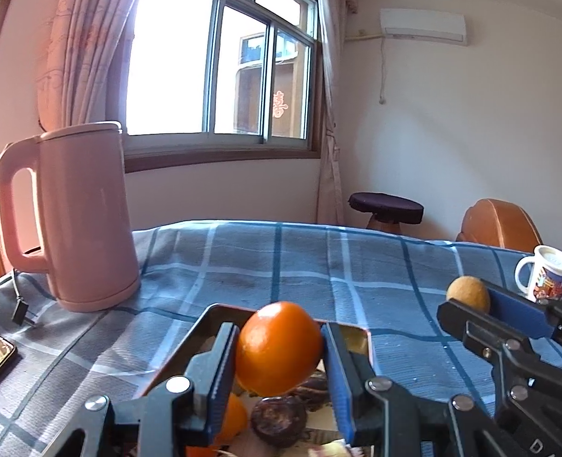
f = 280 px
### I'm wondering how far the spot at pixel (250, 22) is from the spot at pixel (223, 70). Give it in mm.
467 millimetres

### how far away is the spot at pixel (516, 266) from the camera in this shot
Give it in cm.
40.6 centimetres

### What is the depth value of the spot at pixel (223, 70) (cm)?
144.3 centimetres

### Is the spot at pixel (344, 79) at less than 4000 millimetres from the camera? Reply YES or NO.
YES

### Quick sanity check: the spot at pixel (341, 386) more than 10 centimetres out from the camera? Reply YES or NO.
NO

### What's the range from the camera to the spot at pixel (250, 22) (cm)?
149.3 centimetres

